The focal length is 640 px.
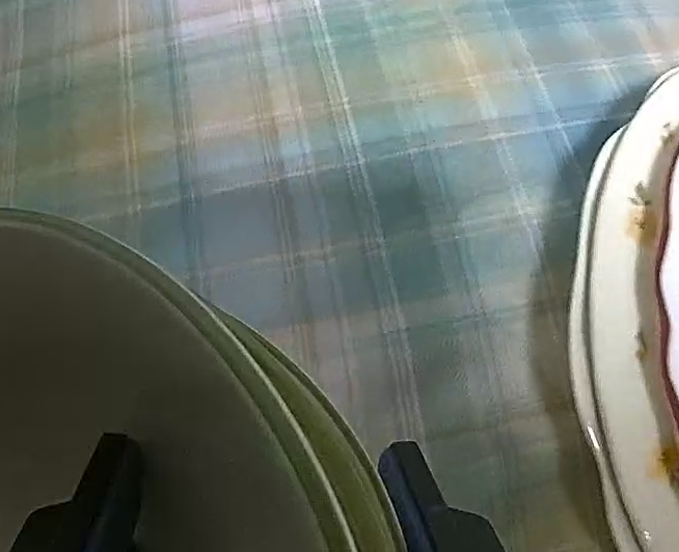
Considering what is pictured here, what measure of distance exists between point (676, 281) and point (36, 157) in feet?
0.714

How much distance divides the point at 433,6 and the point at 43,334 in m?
0.202

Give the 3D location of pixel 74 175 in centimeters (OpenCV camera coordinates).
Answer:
(-9.6, -3.7, 21.8)

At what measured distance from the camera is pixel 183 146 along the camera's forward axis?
21.9 centimetres

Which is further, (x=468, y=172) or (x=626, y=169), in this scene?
(x=468, y=172)

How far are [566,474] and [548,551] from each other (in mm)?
23

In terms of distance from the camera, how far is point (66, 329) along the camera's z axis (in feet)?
0.319

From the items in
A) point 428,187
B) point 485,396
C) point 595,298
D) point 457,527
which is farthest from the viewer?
point 428,187

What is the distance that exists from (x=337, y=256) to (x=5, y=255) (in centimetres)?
12.5

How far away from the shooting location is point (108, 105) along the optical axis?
22.8 centimetres

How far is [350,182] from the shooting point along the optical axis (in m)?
0.212

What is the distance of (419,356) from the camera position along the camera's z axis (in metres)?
0.190

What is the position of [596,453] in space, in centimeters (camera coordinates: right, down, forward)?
(6.4, 4.3, 14.4)

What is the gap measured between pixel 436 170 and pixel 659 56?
0.114 metres

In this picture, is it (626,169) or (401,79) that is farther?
(401,79)

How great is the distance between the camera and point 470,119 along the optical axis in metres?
0.218

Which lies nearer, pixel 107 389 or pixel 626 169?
pixel 107 389

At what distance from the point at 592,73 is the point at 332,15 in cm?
10.3

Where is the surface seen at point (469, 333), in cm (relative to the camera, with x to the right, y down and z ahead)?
(4.0, 1.7, 19.2)

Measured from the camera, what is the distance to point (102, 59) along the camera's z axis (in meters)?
0.236

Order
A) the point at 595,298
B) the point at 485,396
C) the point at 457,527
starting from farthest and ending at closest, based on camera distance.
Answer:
the point at 485,396 > the point at 595,298 > the point at 457,527

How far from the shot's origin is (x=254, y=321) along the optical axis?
0.643 ft

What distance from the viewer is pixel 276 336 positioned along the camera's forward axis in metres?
0.194
